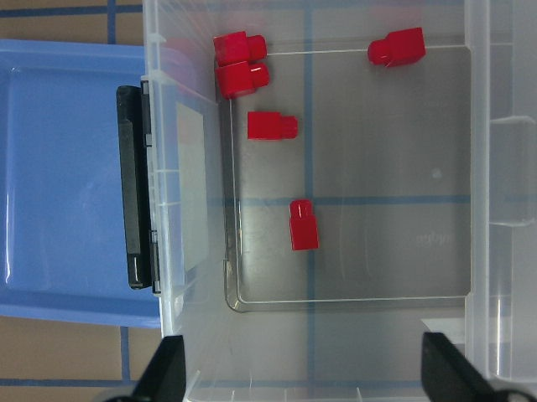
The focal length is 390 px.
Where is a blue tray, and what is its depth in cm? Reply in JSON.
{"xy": [62, 234], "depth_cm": 48.9}
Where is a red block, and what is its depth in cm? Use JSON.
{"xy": [401, 48], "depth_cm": 42.6}
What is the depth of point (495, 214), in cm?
46.6
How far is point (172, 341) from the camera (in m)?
0.138
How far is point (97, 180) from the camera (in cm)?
48.2
